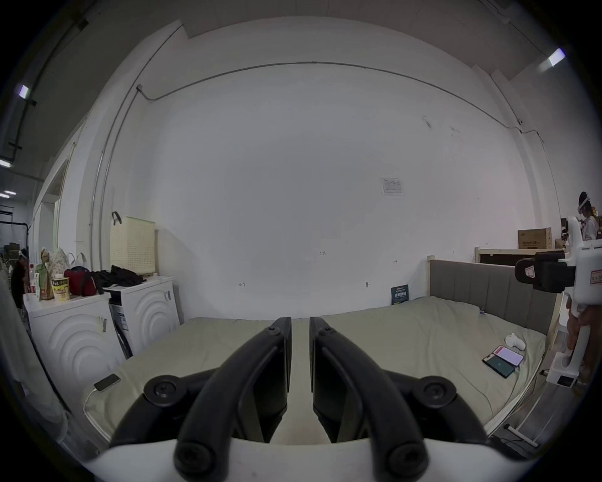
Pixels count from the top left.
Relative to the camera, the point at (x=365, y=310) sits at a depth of 1.25 m.
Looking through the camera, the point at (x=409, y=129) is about 1.41 m away.
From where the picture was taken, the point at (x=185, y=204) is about 1.35 m away.
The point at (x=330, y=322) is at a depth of 1.12 m.
